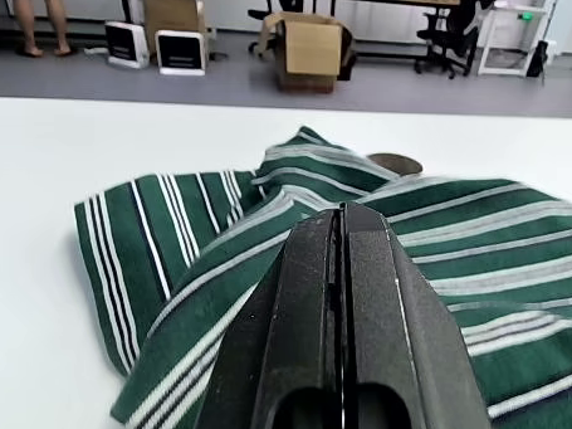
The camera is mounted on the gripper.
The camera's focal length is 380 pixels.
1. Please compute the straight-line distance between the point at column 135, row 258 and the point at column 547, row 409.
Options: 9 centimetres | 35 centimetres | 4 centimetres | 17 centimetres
17 centimetres
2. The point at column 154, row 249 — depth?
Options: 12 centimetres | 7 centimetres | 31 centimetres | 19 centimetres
19 centimetres
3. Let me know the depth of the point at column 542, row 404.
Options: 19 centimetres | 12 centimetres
12 centimetres
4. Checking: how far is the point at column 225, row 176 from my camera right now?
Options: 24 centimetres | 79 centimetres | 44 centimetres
24 centimetres
